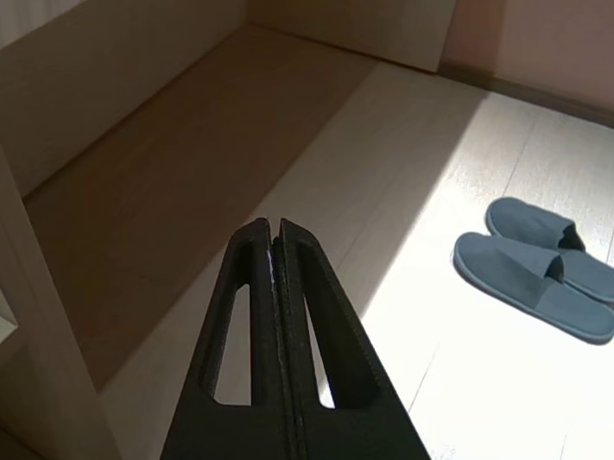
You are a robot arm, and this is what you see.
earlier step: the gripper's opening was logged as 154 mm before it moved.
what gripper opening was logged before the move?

it was logged as 154 mm.

Is the spot at pixel (269,28) nearer the camera than the spot at pixel (604,208) is? Answer yes or no.

no

So how far away from us is the spot at pixel (346,46) in this picture? Round it. Say it as you would aloud.

one hundred forty-nine centimetres

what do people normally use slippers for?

wearing on their feet indoors

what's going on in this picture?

a black gripper is pointing out over a pale floor, with a pair of grey-blue slippers lying off to the right.

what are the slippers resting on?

the pale floor

I want the one farther from the camera, the spot at pixel (363,213) or the spot at pixel (381,96).

the spot at pixel (381,96)

Between the spot at pixel (518,30) and the slippers seen at (540,277), which is nearer the lens?

the slippers seen at (540,277)

